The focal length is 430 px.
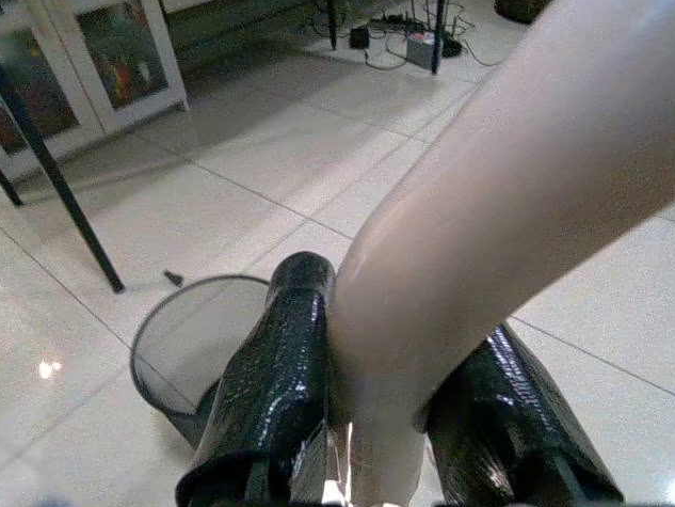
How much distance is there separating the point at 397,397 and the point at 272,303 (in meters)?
0.024

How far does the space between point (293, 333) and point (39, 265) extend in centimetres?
119.7

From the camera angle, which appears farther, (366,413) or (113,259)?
(113,259)

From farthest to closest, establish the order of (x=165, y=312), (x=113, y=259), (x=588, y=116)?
(x=113, y=259) > (x=165, y=312) > (x=588, y=116)

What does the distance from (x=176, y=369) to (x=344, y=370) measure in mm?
696

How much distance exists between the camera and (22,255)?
3.469ft

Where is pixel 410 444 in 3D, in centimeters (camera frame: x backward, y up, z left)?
(-7.9, -3.5, -1.3)

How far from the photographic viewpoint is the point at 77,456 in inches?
28.42

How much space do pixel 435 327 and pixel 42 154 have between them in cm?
87.8

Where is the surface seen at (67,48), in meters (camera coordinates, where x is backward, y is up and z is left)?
(-1.196, 0.573, 0.755)

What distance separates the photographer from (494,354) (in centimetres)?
6.0

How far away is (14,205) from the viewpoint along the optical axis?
120.7cm

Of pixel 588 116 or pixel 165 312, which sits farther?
pixel 165 312

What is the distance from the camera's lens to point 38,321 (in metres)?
0.909

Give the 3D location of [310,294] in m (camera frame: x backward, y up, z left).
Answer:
(-0.071, -0.007, 0.004)

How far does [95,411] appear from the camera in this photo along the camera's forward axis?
0.770m

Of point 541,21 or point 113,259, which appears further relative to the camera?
point 113,259

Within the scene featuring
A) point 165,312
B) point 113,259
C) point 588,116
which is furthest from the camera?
point 113,259

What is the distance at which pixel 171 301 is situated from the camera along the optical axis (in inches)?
24.77

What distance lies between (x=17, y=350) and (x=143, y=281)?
0.866 feet

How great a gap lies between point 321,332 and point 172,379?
0.694m

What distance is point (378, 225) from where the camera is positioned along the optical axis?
6.0 centimetres

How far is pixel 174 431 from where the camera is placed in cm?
73.1
